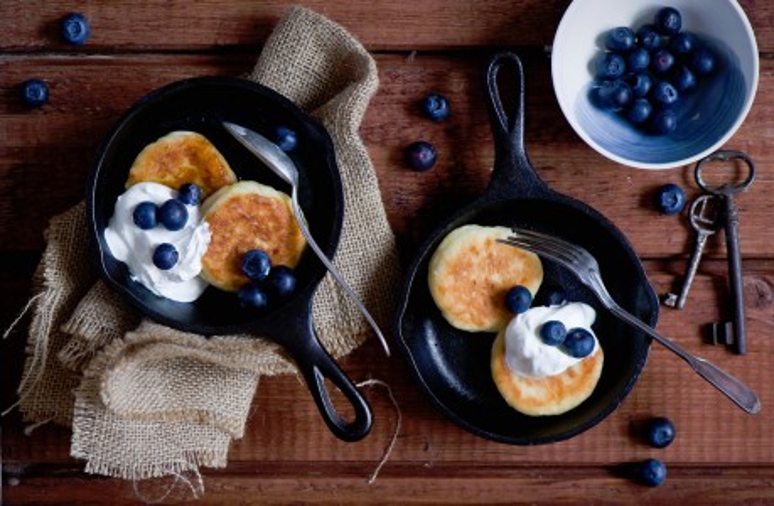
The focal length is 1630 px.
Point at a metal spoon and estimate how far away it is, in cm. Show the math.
Pixel: (292, 179)
Edges: (226, 122), (388, 355)
Apparent size = sqrt((388 - 226)**2 + (355 - 122)**2) = 284 px
True size ~ 17.4 cm
Distance from the camera = focal length * true size / apparent size = 1630 * 17.4 / 284 = 99.9 cm
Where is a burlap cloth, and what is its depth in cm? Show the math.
Pixel: (198, 375)
Edges: (73, 456), (376, 75)
Apparent size = sqrt((376 - 73)**2 + (456 - 75)**2) = 487 px
True size ~ 30.5 cm
Distance from the camera = focal length * true size / apparent size = 1630 * 30.5 / 487 = 102.1 cm
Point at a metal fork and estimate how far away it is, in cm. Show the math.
Pixel: (597, 285)
Edges: (513, 228), (759, 410)
Apparent size = sqrt((759 - 513)**2 + (410 - 228)**2) = 306 px
True size ~ 18.9 cm
Distance from the camera = focal length * true size / apparent size = 1630 * 18.9 / 306 = 100.7 cm
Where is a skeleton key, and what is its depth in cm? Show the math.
Pixel: (731, 236)
Edges: (724, 150), (741, 353)
Apparent size = sqrt((741 - 724)**2 + (353 - 150)**2) = 204 px
True size ~ 12.9 cm
Distance from the camera = focal length * true size / apparent size = 1630 * 12.9 / 204 = 103.1 cm
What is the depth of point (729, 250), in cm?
103.5
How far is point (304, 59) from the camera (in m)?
1.02
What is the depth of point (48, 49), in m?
1.05
